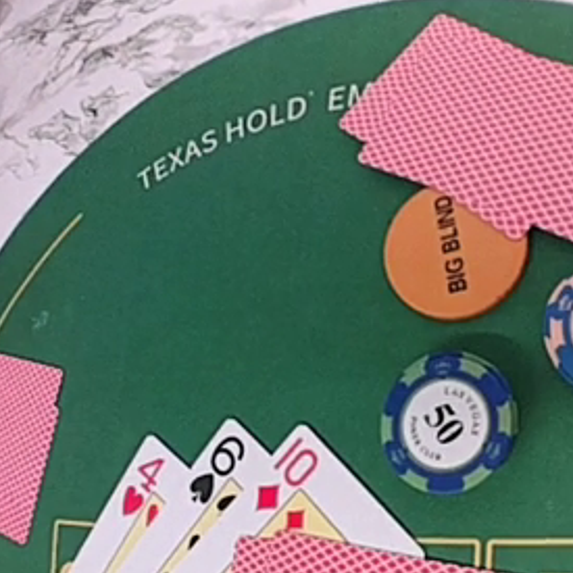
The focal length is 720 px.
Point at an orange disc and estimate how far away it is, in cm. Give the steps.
Position in the image: (453, 267)
Edges: (422, 314), (474, 216)
Span in pixels = sqrt((474 - 422)^2 + (314 - 216)^2) = 111 px
True span ≈ 3.7 cm
Distance from the camera = focal length * true span / span in pixels = 720 * 3.7 / 111 = 24.0 cm
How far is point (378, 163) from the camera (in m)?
0.246
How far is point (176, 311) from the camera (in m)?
0.282
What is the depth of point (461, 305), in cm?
22.1
